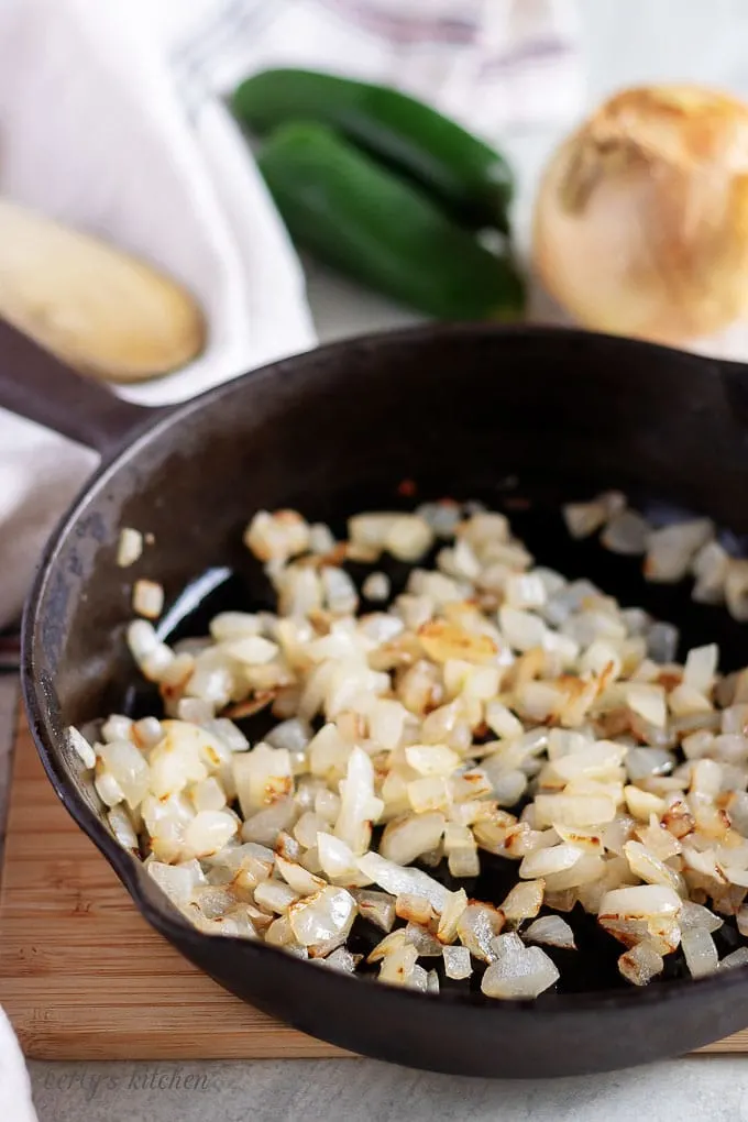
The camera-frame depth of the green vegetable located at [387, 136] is 62.9 centimeters.
